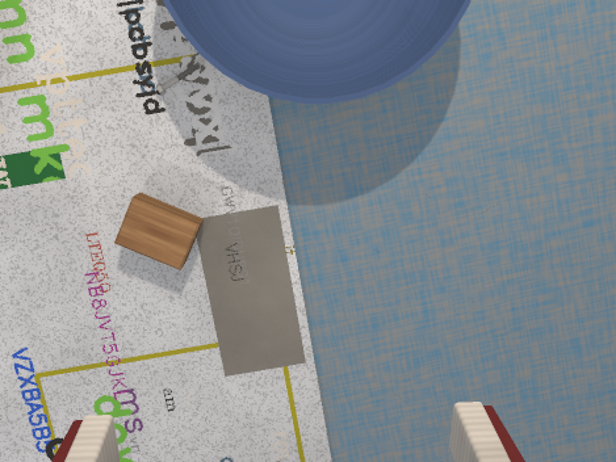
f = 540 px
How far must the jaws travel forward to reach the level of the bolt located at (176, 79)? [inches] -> Around 10 inches.
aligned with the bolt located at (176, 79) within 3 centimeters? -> Nope.
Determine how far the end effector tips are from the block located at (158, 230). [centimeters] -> Around 24 centimeters.
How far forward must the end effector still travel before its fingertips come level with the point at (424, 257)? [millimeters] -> Around 235 millimeters.
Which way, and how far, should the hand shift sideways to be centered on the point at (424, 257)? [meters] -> Right: 0.10 meters.
